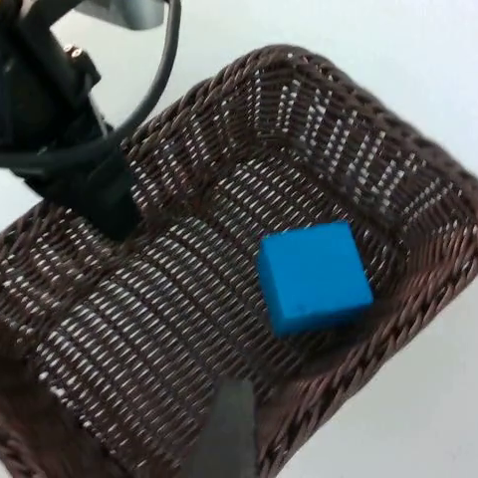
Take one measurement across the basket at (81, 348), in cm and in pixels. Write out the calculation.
Real span: about 33.7 cm
Opposite edges: (1, 459), (420, 136)
Apparent span = sqrt((420 - 1)^2 + (459 - 136)^2) = 529 px
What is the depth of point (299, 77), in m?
0.47
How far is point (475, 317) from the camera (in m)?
0.48
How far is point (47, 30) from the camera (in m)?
0.28
